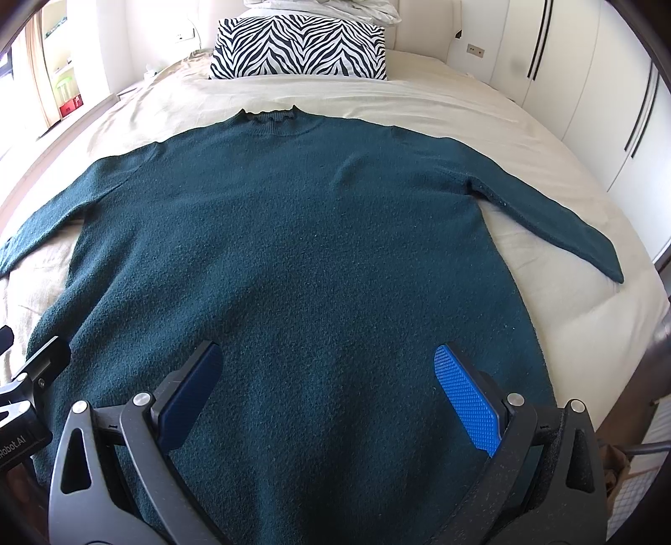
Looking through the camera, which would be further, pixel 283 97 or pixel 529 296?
pixel 283 97

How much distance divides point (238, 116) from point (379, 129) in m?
0.242

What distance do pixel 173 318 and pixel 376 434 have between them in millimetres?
173

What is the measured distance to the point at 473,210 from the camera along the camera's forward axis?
270 mm

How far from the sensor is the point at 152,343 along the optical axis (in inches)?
6.41

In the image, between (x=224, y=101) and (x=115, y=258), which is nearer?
(x=115, y=258)

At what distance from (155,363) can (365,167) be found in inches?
12.15

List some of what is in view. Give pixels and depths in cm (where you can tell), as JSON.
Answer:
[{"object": "dark green knitted sweater", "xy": [302, 234], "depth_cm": 23.5}, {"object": "zebra-striped pillow", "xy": [300, 45]}]

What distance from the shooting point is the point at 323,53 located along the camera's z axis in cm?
61.9

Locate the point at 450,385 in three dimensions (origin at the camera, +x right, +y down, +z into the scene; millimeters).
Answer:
(49, 46, 87)

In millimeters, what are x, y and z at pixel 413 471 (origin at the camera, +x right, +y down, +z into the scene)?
(57, 133, 125)

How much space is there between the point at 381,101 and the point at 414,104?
0.086m

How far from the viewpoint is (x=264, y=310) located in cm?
18.9

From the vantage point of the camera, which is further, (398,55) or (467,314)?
(398,55)

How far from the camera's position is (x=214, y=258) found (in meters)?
0.215

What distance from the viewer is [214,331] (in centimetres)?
17.5

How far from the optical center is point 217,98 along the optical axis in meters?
0.472

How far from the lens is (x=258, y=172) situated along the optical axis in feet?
0.970
